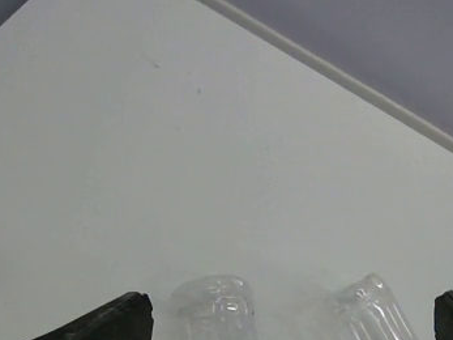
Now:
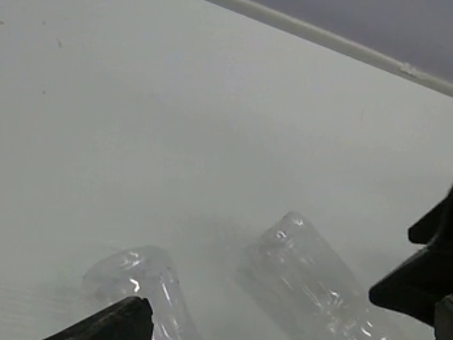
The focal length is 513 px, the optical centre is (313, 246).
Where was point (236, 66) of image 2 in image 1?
[339, 136]
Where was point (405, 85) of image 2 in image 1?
out of view
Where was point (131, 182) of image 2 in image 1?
[229, 218]
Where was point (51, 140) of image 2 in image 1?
[171, 168]
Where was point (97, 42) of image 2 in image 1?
[226, 94]
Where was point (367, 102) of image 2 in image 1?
[451, 191]
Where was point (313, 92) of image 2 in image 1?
[404, 172]
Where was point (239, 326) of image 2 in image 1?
out of view
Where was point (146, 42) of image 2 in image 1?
[267, 101]
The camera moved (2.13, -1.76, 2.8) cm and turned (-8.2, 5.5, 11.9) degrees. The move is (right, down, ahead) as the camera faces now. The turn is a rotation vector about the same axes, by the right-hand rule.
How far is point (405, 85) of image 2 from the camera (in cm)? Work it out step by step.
In image 1: out of view, so can't triangulate
Estimated depth ~ 67.4 cm
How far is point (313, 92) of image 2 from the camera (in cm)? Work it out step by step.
In image 1: (404, 172)
Lens distortion: small
Corrected for the turn = (404, 172) rotated by (8.2, -5.5, -11.9) degrees = (331, 84)
Shift in x = 331 - 313 = 18 px
Pixels from centre = 331 - 313 = 18 px
Depth = (focal length * move right - pixels from centre * move ahead) / shift = (513 * 2.13 - 18 * 2.8) / 18 = (1092.69 - 50.4) / 18 = 1042.29 / 18 = 57.9 cm
